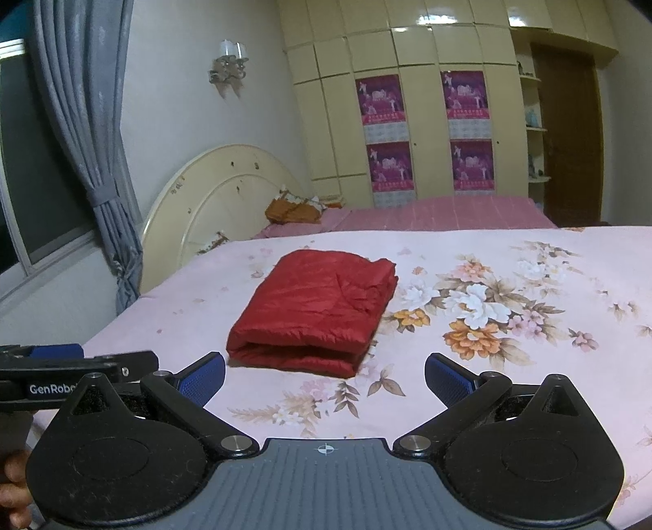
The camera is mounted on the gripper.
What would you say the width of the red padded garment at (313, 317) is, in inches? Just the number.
8.2
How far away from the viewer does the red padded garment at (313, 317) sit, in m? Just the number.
0.413
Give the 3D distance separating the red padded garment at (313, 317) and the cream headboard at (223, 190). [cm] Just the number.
136.7
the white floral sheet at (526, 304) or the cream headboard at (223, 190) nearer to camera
white floral sheet
